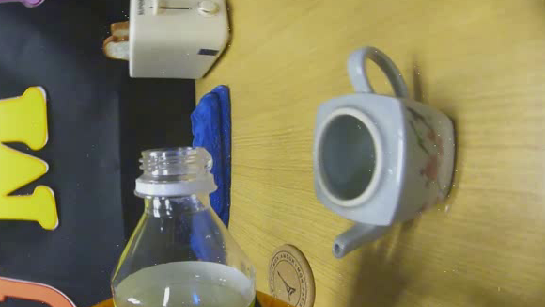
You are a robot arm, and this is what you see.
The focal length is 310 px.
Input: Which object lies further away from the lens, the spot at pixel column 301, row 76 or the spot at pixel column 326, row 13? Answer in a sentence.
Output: The spot at pixel column 301, row 76, it's more distant.
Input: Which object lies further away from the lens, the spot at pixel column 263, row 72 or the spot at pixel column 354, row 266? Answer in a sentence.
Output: The spot at pixel column 263, row 72, it's more distant.
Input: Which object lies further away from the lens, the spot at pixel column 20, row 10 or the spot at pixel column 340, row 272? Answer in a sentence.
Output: The spot at pixel column 20, row 10, it's more distant.
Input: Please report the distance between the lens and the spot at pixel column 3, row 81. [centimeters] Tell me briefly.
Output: Maybe 42.4 cm.
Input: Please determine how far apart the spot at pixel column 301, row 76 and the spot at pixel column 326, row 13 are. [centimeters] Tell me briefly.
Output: Looks like 7.8 cm.
